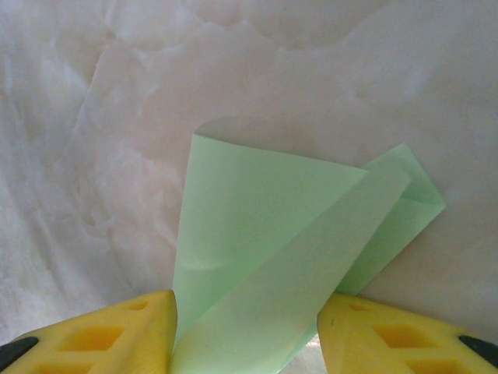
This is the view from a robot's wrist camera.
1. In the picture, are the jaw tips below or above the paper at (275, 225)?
below
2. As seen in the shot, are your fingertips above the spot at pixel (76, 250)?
no
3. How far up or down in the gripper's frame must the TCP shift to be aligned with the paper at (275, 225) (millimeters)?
up 22mm
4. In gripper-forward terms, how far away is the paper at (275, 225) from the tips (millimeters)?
approx. 11mm
